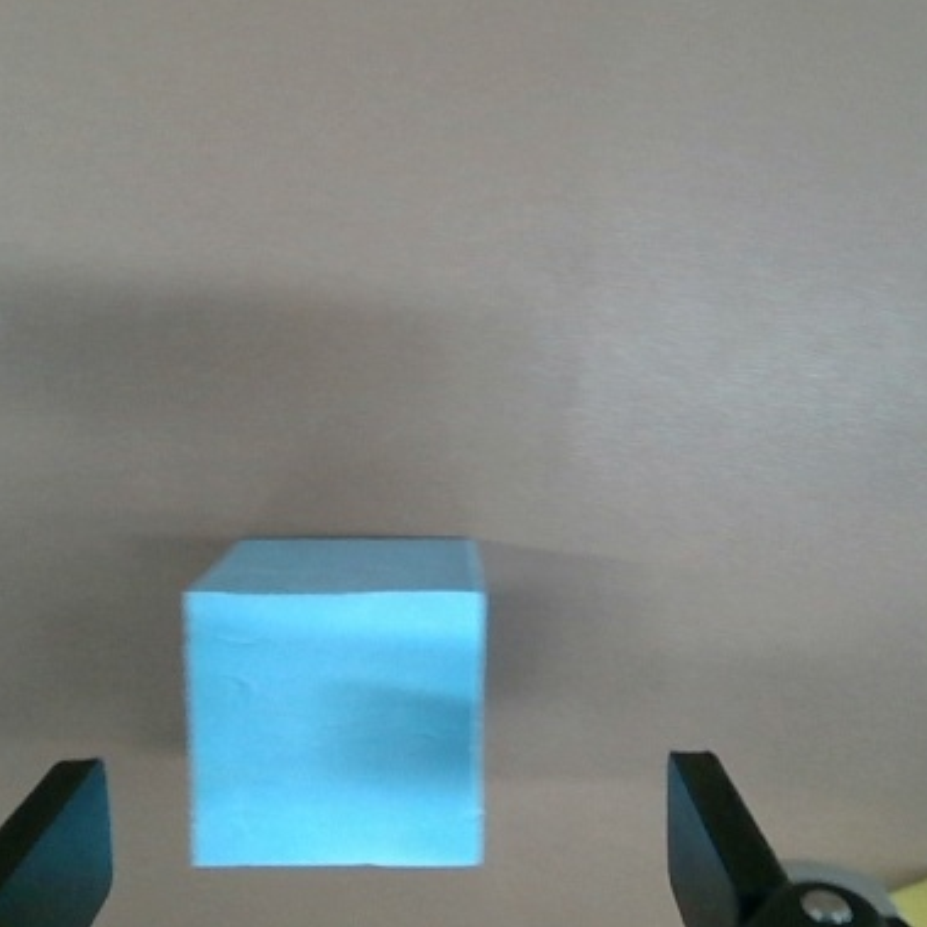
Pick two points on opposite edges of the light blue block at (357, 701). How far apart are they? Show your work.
Physical size ≈ 6.1 cm
Edge pixels: (189, 701), (483, 701)
Size in the image = 483 - 189 = 294 px
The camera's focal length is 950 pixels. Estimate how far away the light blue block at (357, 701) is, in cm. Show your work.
Depth = focal length · physical size / size in the image = 950 · 6.1 / 294 = 19.7 cm
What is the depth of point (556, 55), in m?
0.243
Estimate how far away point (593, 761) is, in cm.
25.7
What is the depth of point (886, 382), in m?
0.250
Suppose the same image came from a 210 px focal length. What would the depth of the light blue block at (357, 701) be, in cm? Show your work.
Depth = focal length · physical size / size in the image = 210 · 6.1 / 294 = 4.4 cm
